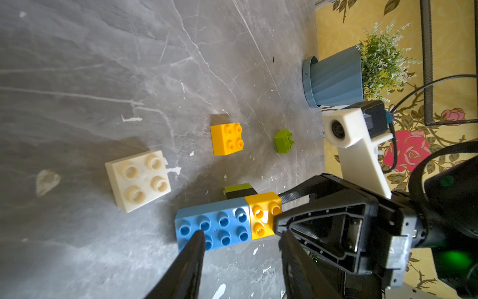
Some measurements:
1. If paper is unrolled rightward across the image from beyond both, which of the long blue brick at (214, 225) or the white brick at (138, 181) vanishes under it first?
the white brick
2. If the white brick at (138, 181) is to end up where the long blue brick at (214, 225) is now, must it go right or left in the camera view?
right
